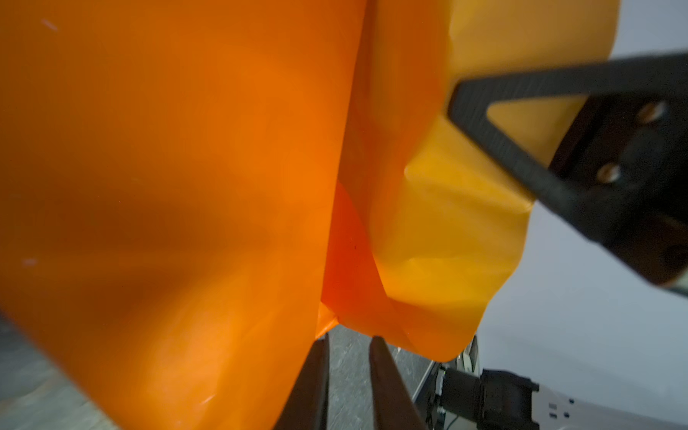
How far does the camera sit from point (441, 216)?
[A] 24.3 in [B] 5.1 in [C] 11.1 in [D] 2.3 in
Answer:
B
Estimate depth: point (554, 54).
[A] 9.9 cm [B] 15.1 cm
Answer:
A
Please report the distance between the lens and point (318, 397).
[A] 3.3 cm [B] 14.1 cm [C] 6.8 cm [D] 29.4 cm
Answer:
C
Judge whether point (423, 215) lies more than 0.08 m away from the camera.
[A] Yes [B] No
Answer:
A
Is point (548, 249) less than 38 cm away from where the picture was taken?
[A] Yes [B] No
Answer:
B
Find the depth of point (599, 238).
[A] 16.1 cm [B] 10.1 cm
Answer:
B
